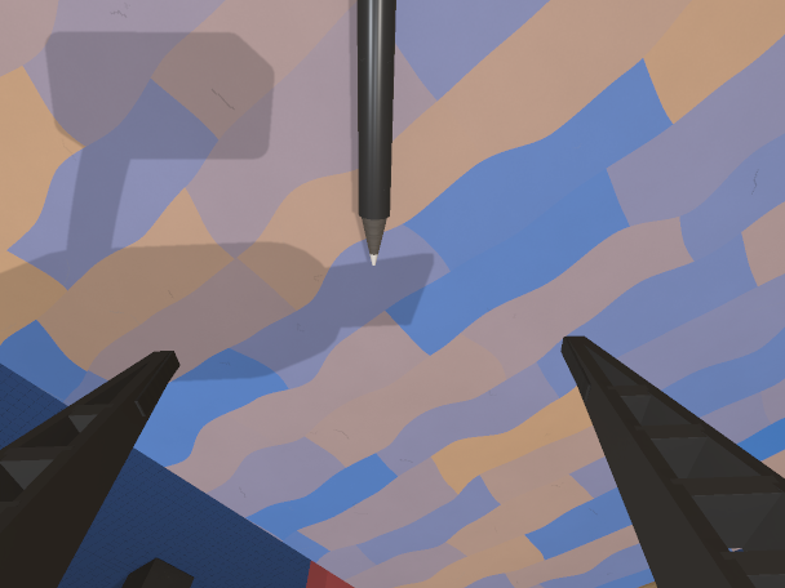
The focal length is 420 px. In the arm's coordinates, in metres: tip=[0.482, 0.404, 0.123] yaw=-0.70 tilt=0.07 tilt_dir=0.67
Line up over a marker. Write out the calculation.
Marker: pixel (375, 106)
Spot straight below the gripper: (381, 242)
Offset right in the image ~ 0.003 m
Offset up in the image ~ 0.056 m
Image right, in the arm's axes = (cos(yaw), sin(yaw)) = (cos(-0.70), sin(-0.70)) = (0.765, -0.644)
Image up, in the arm's axes = (-sin(yaw), cos(yaw)) = (0.644, 0.765)
Move = offset right * image right + offset up * image up = 0.003 * (0.765, -0.644) + 0.056 * (0.644, 0.765) = (0.038, 0.041) m
Target = tip + move = (0.482, 0.404) + (0.038, 0.041) = (0.520, 0.445) m
Length of the move = sqrt(0.038**2 + 0.041**2) = 0.056 m
Already lined up (within 0.02 m)? 0.056 >= 0.02, so no
